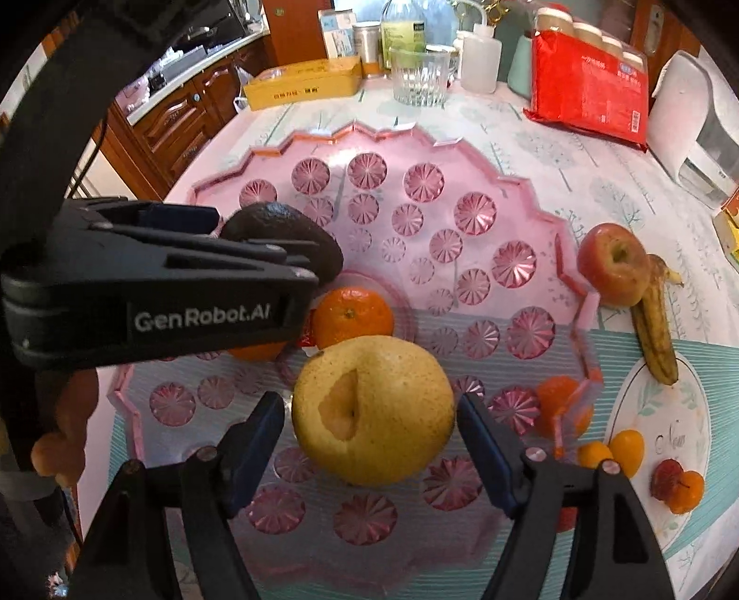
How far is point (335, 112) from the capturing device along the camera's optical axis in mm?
337

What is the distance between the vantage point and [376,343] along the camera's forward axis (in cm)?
11.5

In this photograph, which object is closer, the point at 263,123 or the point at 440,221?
the point at 440,221

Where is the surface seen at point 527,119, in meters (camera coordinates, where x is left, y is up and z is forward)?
(-0.231, 0.273, 0.317)

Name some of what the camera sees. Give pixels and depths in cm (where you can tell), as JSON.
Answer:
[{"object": "red apple", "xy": [613, 264], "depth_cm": 14.6}, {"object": "yellow pear", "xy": [374, 409], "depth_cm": 9.8}, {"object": "browned banana", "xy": [660, 343]}, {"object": "pink scalloped tray", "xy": [322, 137], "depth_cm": 19.2}]

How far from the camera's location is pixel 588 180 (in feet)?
0.823

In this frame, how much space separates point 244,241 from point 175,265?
98 millimetres

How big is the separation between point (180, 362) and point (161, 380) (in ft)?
0.060

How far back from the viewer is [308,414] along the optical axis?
109mm

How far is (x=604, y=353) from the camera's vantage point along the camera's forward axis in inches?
6.42

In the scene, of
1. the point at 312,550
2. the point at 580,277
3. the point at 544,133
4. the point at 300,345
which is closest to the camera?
the point at 312,550

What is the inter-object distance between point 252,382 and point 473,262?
0.525ft

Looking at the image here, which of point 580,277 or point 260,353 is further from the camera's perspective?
point 260,353

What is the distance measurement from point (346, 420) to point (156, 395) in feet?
0.387

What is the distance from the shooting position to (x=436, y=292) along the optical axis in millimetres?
185

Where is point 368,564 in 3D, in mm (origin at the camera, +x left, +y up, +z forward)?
(1, -100, 75)

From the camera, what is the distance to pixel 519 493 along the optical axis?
0.184 feet

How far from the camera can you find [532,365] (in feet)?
0.403
